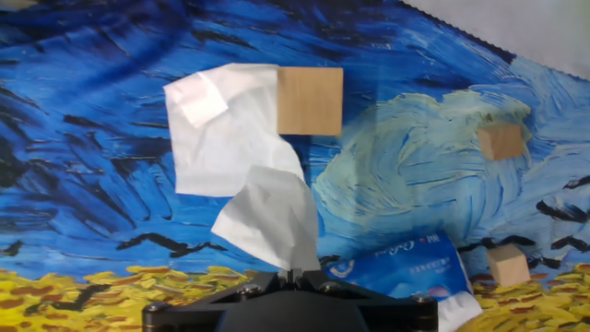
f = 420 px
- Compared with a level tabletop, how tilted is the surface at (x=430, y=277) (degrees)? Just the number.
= 20
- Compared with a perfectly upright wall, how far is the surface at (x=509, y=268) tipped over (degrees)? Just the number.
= 89
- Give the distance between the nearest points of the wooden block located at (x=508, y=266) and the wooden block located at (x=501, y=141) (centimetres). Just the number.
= 9.9
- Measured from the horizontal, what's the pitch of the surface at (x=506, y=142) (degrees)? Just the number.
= 3
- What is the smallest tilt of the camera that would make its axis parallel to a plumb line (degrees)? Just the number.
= 13
